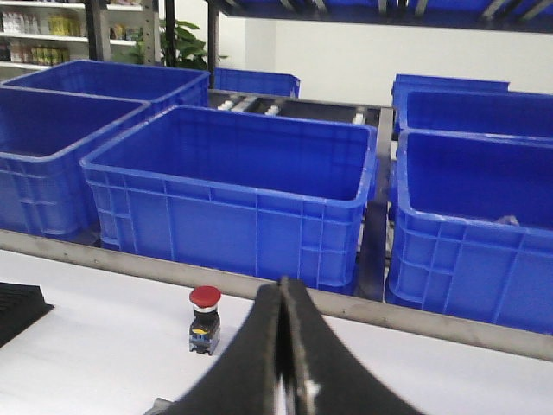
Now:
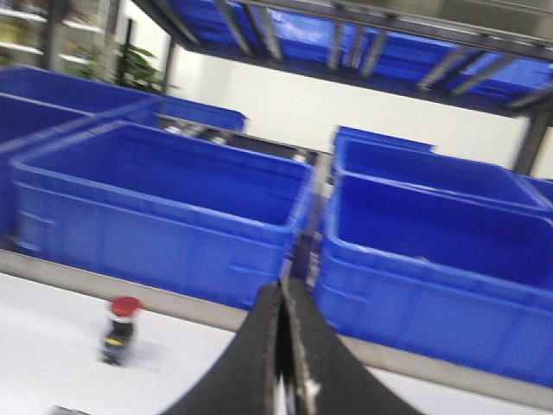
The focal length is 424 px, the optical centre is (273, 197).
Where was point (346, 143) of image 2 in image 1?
[408, 95]
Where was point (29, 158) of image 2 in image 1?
[95, 156]
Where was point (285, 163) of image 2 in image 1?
[344, 128]
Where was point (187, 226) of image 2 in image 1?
[254, 211]
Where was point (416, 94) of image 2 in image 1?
[480, 25]
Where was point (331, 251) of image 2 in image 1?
[405, 222]
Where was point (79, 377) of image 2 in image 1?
[170, 367]
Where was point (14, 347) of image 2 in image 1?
[108, 342]
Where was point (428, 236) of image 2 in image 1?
[512, 189]
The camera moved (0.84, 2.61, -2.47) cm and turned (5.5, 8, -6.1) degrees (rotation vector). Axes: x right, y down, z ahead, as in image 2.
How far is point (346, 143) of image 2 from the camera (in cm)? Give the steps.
Match in image 1: (408, 95)
Lens distortion: small
Without the rotation = (408, 95) rotated by (-5.5, -8, 6.1) degrees = (351, 151)
Parallax in y = 151 - 143 = 8 px, too small to triangulate
Estimated depth ~ 114.6 cm
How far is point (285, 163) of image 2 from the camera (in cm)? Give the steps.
Match in image 1: (344, 128)
Lens distortion: small
Without the rotation = (344, 128) rotated by (-5.5, -8, 6.1) degrees = (288, 175)
Parallax in y = 175 - 163 = 12 px
Pixels from centre = 175 - 197 = -22 px
Depth = (focal length * move down - pixels from centre * move ahead) / parallax = (424 * 2.61 - (-22) * (-2.47)) / 12 = (1106.64 - 54.34) / 12 = 1052.3 / 12 = 87.7 cm
